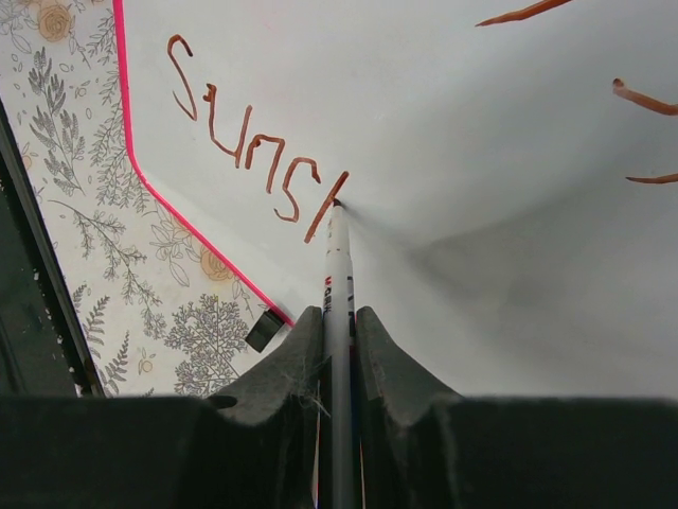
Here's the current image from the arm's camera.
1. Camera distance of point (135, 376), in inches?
12.5in
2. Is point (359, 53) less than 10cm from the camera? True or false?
False
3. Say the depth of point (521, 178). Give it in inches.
5.2in
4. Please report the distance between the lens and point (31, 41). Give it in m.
0.335m
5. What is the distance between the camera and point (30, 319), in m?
0.330m
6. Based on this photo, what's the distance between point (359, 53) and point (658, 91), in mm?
82mm
